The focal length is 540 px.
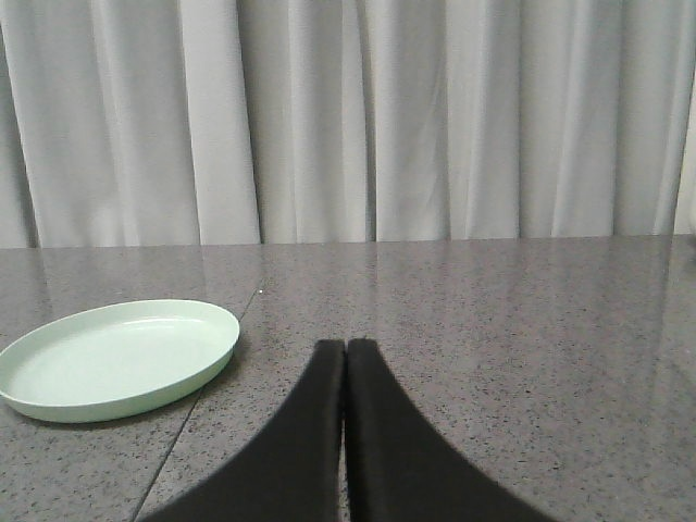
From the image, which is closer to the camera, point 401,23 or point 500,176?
point 401,23

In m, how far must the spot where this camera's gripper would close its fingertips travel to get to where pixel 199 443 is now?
0.265

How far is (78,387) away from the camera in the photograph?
417mm

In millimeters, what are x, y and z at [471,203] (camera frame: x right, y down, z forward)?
(184, -60, 795)

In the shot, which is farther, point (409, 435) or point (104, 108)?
point (104, 108)

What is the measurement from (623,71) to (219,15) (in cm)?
55.5

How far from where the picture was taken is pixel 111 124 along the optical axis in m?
0.789

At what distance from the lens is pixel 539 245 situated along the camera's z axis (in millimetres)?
768

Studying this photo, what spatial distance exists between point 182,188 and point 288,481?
0.779m

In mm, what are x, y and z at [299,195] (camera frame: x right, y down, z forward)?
(-70, -72, 793)

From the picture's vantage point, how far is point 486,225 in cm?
80.4

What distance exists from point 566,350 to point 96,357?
15.68 inches

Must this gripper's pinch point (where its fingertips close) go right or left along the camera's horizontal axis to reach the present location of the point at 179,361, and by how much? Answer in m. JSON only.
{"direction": "left", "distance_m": 0.139}

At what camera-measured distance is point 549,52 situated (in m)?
0.741

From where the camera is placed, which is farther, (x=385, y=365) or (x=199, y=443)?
(x=199, y=443)

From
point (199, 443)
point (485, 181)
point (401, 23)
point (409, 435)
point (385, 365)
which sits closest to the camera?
point (409, 435)

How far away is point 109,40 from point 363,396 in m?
0.777

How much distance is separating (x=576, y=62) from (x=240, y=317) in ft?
1.808

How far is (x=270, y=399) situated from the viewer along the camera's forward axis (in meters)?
0.393

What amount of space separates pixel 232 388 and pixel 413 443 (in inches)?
14.05

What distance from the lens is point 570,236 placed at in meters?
0.806

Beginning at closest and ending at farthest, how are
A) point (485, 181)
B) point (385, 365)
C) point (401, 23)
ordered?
point (385, 365) < point (401, 23) < point (485, 181)

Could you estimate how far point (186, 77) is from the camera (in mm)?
748

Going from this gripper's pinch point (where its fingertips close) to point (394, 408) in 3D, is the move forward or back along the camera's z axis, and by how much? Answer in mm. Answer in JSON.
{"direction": "back", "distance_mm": 34}

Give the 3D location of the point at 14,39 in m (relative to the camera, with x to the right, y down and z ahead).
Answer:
(-0.448, -0.276, 0.729)

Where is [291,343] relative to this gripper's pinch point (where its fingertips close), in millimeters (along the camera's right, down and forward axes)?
(-50, 59, 362)

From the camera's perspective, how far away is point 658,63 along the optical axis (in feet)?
2.408
